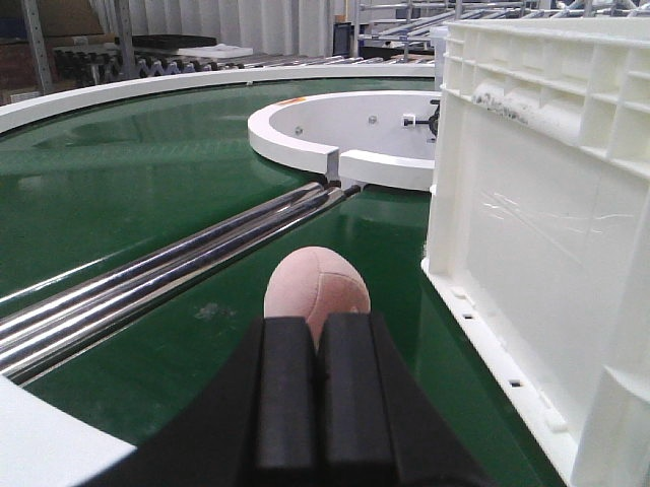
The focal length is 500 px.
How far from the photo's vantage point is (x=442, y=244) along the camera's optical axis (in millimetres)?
441

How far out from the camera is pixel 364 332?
0.103m

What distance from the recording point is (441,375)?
34.3 cm

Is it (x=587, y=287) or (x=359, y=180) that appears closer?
(x=587, y=287)

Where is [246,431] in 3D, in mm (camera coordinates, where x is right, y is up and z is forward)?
(-10, -31, 75)

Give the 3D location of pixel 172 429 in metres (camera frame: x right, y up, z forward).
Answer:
(-0.021, -0.032, 0.077)

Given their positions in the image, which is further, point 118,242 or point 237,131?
point 237,131

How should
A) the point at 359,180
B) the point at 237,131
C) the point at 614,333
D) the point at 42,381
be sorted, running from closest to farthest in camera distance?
the point at 614,333
the point at 42,381
the point at 359,180
the point at 237,131

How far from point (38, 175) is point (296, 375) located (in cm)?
81.6

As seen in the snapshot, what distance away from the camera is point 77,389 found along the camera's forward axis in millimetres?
348

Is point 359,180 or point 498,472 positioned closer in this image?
point 498,472

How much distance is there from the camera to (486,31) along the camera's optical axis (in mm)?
338

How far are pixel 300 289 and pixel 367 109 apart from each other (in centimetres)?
89.8

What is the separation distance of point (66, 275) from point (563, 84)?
0.455m

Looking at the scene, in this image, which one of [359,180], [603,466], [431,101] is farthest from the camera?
[431,101]

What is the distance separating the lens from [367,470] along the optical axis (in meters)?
0.073

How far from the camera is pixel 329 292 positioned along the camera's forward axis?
320 mm

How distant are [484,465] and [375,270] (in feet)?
0.701

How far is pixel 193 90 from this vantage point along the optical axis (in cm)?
144.4

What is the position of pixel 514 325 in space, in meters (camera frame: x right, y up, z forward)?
(0.135, -0.069, 0.338)

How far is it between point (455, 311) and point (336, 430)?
1.118ft

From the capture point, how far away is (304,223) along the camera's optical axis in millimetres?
595

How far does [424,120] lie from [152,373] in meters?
0.968
